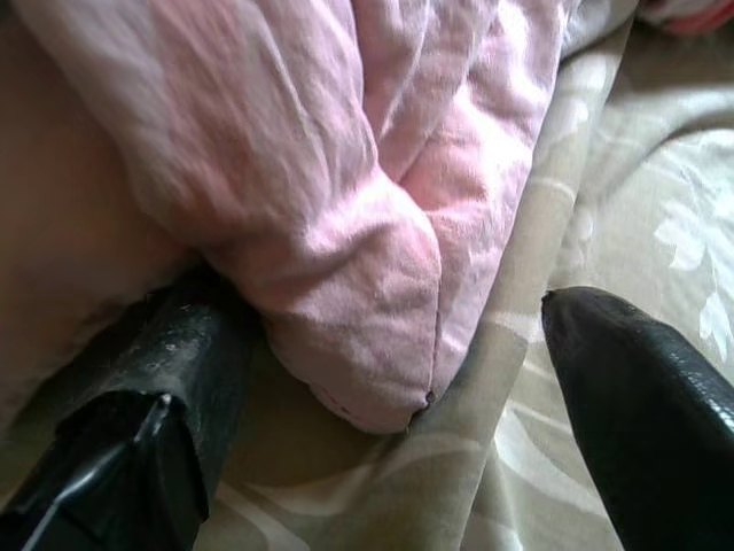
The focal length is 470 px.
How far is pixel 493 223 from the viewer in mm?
112

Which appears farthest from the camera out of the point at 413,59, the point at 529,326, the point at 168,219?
the point at 529,326

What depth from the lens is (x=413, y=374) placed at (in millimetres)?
95

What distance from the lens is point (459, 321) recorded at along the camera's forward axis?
0.104 metres

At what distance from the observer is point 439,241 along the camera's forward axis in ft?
0.316

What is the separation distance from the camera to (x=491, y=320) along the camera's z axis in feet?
0.429

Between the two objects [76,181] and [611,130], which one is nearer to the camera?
[76,181]

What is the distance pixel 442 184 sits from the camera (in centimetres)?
10.1

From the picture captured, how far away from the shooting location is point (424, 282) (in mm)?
92

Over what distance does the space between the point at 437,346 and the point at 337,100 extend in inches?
2.31

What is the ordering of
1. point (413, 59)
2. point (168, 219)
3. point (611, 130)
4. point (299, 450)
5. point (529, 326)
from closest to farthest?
point (168, 219) → point (413, 59) → point (299, 450) → point (529, 326) → point (611, 130)

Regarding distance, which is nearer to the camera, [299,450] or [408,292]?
[408,292]

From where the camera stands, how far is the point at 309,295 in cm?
7.4

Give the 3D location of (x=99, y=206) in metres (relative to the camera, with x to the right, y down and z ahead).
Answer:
(-0.036, -0.009, 0.061)

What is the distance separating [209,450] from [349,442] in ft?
0.166

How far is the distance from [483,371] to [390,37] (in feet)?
0.285

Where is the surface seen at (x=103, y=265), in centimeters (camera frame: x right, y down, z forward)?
(-3.8, -0.1, 6.6)

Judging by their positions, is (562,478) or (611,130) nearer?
(562,478)

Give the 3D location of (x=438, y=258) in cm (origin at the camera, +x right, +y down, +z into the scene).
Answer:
(1.5, -0.3, 9.5)

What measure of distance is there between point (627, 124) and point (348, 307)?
7.78 inches

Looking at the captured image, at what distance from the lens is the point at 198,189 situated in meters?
0.054

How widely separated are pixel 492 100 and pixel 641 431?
81 mm

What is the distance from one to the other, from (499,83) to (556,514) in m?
0.129
